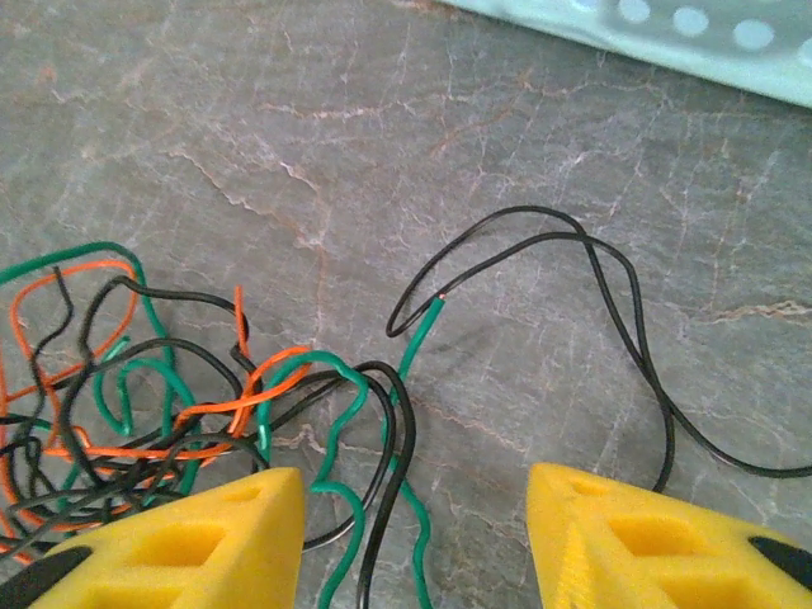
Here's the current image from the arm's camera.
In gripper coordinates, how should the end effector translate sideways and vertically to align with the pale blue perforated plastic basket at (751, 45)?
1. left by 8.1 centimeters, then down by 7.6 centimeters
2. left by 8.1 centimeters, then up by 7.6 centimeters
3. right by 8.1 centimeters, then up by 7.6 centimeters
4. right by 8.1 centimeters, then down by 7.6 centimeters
3
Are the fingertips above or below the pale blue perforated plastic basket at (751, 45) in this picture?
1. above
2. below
2
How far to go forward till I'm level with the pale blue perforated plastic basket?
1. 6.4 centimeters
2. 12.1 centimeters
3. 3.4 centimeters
1
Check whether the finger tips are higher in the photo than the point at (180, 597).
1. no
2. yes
2
